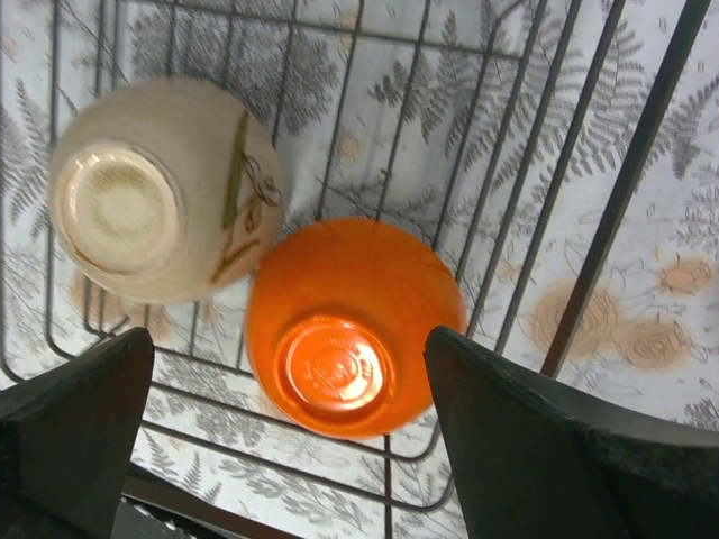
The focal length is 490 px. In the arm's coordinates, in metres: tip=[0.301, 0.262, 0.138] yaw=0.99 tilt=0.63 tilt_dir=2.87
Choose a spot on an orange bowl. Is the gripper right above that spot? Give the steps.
Orange bowl: at (354, 292)
Spot straight below the gripper: (326, 272)
Error right in the image: about 0.013 m
Error up in the image: about -0.007 m
Image right, in the arm's axes = (cos(yaw), sin(yaw)) = (cos(0.99), sin(0.99)) = (0.549, 0.836)
Image up, in the arm's axes = (-sin(yaw), cos(yaw)) = (-0.836, 0.549)
Move = error right * image right + error up * image up = 0.013 * (0.549, 0.836) + (-0.007) * (-0.836, 0.549) = (0.013, 0.007) m
New position = tip + move = (0.301, 0.262) + (0.013, 0.007) = (0.314, 0.269) m
Distance to move = sqrt(0.013^2 + 0.007^2) = 0.015 m
Lined up (within 0.02 m)? 0.015 < 0.02, so yes
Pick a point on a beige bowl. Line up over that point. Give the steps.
Beige bowl: at (165, 224)
Spot straight below the gripper: (326, 272)
Error right in the image: about -0.064 m
Error up in the image: about 0.023 m
Image right, in the arm's axes = (cos(yaw), sin(yaw)) = (cos(0.99), sin(0.99)) = (0.549, 0.836)
Image up, in the arm's axes = (-sin(yaw), cos(yaw)) = (-0.836, 0.549)
Move = error right * image right + error up * image up = -0.064 * (0.549, 0.836) + 0.023 * (-0.836, 0.549) = (-0.054, -0.041) m
New position = tip + move = (0.301, 0.262) + (-0.054, -0.041) = (0.247, 0.221) m
Distance to move = sqrt((-0.054)^2 + (-0.041)^2) = 0.068 m
Lined up already (within 0.02 m)? 0.068 >= 0.02, so no
